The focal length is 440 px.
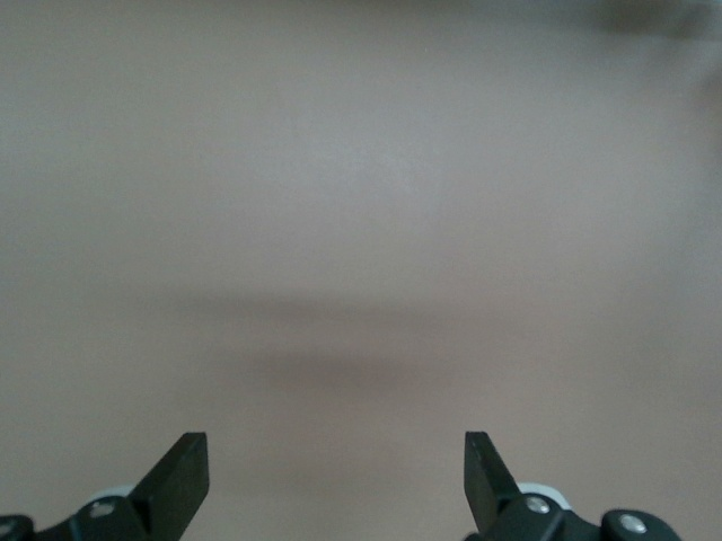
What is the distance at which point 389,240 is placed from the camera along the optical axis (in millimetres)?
566

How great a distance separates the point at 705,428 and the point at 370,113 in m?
0.648

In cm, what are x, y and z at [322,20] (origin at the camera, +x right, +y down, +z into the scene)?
(-5.2, -31.0, 52.8)

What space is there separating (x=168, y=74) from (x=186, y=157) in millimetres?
99

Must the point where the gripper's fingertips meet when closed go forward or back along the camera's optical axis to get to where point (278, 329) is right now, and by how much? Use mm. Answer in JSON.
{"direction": "forward", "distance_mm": 409}

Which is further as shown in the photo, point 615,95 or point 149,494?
point 615,95

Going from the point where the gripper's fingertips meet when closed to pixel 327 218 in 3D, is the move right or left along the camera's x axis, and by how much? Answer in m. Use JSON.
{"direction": "left", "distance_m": 0.037}

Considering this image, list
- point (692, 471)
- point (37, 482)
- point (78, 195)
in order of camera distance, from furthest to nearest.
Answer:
1. point (692, 471)
2. point (37, 482)
3. point (78, 195)

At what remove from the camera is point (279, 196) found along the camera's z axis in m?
0.552

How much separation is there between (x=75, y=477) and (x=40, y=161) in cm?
41.5

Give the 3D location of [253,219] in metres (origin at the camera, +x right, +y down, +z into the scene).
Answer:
(-0.141, -0.071, 0.554)

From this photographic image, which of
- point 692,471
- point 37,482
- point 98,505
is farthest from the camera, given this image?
point 692,471

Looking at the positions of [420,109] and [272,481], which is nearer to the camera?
[420,109]

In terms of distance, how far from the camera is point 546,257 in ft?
1.903

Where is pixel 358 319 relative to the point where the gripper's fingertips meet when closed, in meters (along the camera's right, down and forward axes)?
(0.002, -0.004, 0.413)

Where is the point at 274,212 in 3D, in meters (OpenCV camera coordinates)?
(-0.114, -0.080, 0.554)

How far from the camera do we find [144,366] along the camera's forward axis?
1.871 ft

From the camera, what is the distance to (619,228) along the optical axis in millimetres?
580

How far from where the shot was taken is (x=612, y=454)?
62.2 centimetres

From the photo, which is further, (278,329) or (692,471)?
(692,471)

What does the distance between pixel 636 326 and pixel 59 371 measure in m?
0.777

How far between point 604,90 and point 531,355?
14.09 inches

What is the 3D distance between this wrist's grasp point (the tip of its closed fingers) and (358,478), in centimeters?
49.3

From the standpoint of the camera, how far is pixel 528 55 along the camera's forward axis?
0.545 meters

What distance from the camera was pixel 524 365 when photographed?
23.52 inches

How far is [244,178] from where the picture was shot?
0.547 m

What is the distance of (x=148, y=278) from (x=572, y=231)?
55.6cm
